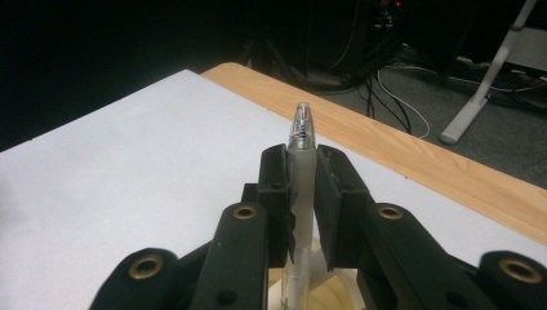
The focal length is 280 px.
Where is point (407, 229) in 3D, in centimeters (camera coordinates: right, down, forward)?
(3.0, 1.7, 6.3)

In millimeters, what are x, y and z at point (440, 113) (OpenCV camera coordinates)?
(847, -211, 1410)

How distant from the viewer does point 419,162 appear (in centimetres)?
33.8

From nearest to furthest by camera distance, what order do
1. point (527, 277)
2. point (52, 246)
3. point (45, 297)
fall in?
point (527, 277) → point (45, 297) → point (52, 246)

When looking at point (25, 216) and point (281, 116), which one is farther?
point (281, 116)

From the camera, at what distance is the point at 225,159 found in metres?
0.33

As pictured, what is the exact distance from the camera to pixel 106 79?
609 millimetres

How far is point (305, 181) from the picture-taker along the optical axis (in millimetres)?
92

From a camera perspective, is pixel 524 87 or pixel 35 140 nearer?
pixel 35 140

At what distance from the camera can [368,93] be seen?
157.8cm

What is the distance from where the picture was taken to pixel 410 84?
1.61m

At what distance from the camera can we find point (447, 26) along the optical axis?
1.39 metres

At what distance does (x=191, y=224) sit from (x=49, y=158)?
220mm

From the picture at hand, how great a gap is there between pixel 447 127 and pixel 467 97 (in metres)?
0.38

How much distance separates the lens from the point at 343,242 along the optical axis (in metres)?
0.08

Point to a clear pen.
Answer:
[299,160]

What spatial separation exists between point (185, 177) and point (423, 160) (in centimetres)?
28.1

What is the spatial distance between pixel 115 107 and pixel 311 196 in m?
0.42
